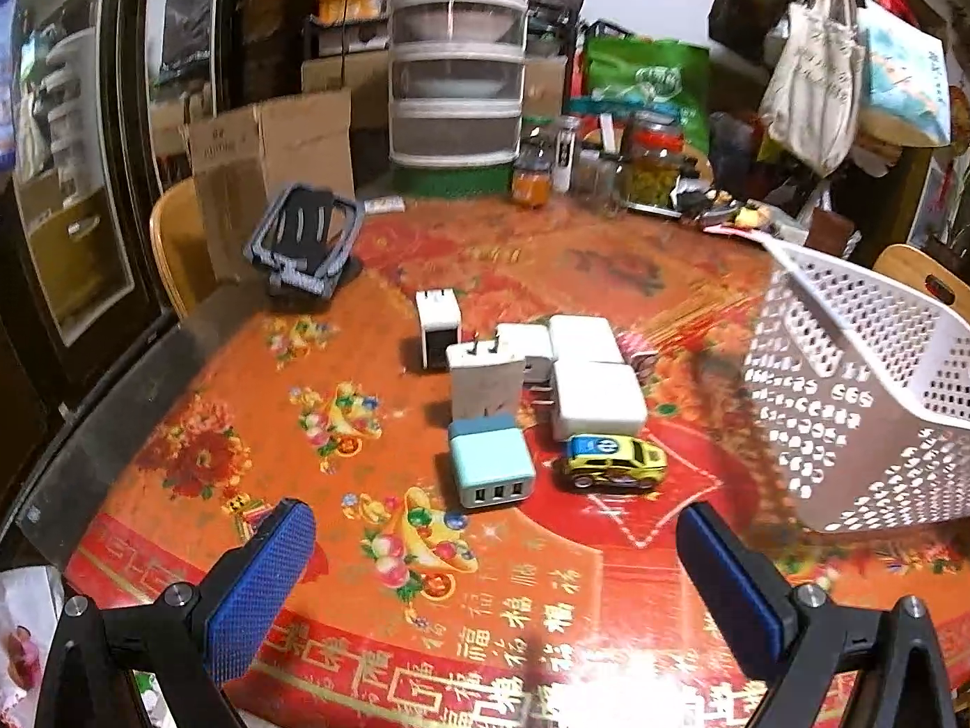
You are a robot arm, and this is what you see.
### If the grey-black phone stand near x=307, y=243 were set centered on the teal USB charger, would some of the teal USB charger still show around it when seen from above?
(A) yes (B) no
(B)

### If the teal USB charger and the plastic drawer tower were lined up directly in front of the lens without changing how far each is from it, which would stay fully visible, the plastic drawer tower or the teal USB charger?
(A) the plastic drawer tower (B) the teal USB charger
(B)

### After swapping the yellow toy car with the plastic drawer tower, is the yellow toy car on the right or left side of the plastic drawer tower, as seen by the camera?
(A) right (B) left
(B)

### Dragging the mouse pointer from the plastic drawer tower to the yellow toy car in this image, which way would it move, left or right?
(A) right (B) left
(A)

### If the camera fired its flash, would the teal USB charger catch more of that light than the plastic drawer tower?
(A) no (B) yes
(B)

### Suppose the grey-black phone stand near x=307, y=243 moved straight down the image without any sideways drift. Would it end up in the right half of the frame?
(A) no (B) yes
(A)

